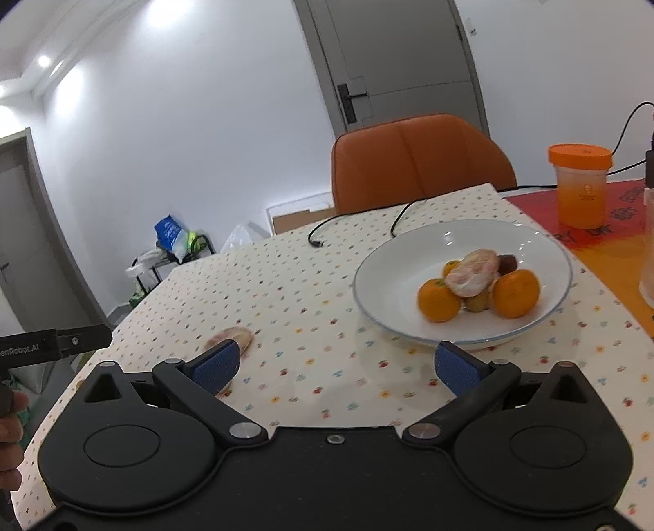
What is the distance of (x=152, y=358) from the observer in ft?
1.108

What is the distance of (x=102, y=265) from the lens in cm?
218.7

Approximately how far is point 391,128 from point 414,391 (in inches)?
26.99

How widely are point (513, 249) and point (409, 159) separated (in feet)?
1.593

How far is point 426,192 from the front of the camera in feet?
2.378

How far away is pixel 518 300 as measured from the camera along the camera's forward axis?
0.707ft

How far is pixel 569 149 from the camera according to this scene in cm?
30.9

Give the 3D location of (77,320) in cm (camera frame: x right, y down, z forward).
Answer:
(-235.1, 45.7, 200.6)

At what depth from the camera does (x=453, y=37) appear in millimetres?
1274

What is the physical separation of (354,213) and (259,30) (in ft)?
5.181

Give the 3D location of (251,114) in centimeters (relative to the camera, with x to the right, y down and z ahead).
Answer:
(-50.5, -93.1, 160.1)

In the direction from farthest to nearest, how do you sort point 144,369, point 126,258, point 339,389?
point 126,258 → point 144,369 → point 339,389

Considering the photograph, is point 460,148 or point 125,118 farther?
point 125,118

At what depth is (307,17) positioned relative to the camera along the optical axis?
1288mm

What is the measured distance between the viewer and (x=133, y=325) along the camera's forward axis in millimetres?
442

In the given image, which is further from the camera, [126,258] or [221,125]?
[126,258]

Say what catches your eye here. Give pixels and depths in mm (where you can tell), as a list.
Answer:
- small dark fruit (509, 264)
- orange-lidded jar (580, 185): 300 mm
- white plate (384, 265): 329 mm

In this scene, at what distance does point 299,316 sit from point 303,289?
59 mm
